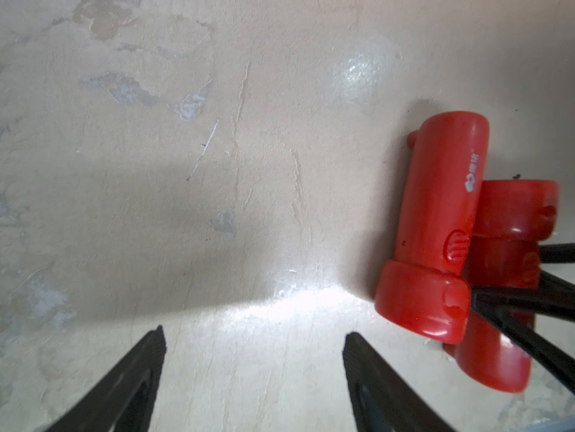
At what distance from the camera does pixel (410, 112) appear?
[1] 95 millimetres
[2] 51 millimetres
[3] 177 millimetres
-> 3
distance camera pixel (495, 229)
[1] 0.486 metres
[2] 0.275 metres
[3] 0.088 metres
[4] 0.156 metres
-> 4
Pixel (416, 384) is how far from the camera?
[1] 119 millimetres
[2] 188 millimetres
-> 2
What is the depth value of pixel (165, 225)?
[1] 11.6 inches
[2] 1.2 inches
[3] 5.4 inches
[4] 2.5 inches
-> 3
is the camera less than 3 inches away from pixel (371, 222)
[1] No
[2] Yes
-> 1
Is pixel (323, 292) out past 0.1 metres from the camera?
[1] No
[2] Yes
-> 2
